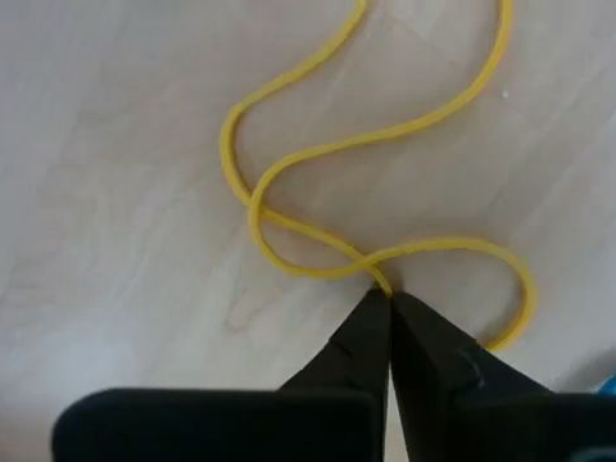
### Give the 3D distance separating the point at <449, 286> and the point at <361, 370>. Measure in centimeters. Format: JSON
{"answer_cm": 4.4}

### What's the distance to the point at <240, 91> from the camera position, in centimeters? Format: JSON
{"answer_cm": 9.4}

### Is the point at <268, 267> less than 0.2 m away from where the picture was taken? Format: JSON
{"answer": true}

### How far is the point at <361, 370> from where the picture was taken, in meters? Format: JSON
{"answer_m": 0.063}

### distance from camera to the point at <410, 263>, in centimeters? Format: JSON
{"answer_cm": 9.8}

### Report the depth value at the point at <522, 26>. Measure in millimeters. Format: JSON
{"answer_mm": 81}

